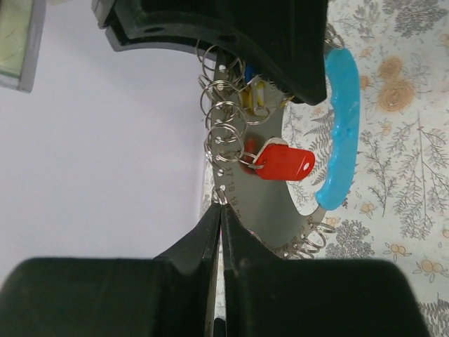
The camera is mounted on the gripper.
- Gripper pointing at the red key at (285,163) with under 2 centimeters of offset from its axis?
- No
